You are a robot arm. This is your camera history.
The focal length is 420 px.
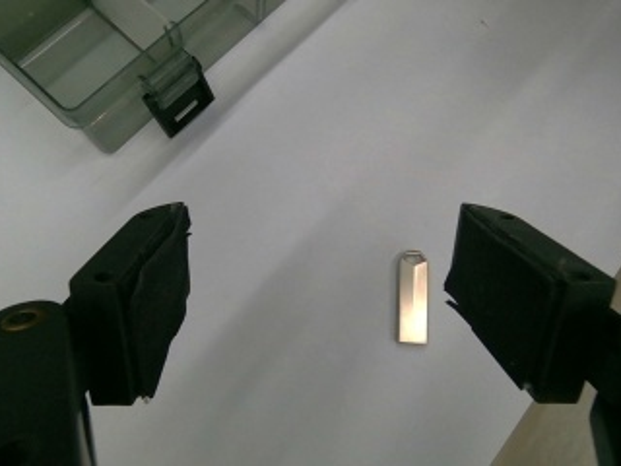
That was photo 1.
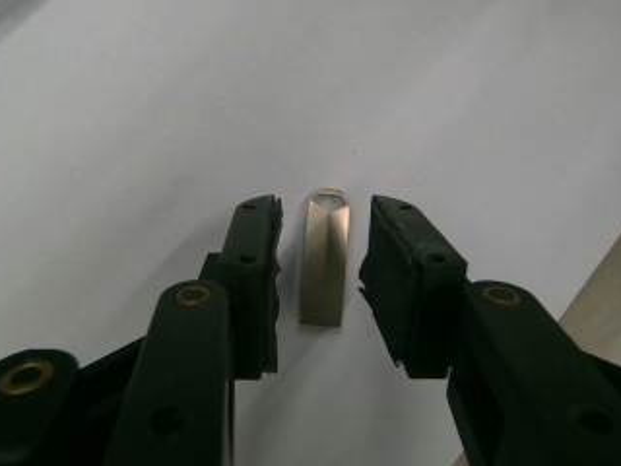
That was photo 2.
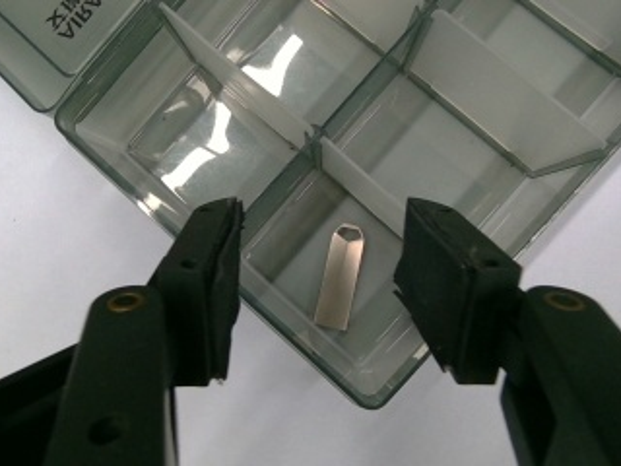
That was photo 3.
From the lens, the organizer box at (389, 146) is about 160 millimetres away.
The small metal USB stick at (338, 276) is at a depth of 157 millimetres.
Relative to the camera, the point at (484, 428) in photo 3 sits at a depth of 155 millimetres.
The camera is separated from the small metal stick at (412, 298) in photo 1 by 180 millimetres.
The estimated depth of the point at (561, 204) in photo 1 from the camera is 200 millimetres.
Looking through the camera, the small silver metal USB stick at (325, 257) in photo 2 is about 118 millimetres away.
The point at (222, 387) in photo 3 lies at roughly 159 millimetres from the camera.
